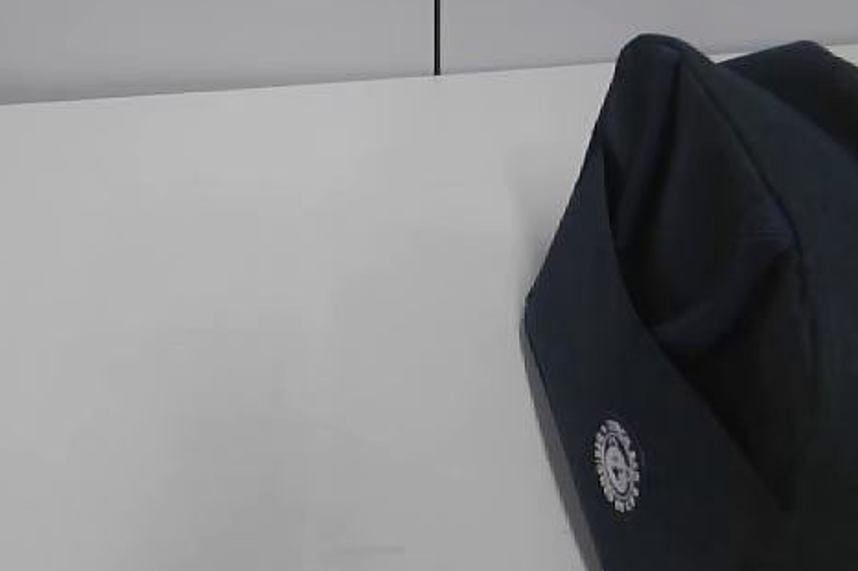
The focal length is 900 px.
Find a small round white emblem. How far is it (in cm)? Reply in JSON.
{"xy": [619, 466], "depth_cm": 35.8}
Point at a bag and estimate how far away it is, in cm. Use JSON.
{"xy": [746, 352], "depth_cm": 31.2}
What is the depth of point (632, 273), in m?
0.394
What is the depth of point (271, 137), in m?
0.620
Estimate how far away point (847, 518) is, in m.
0.273
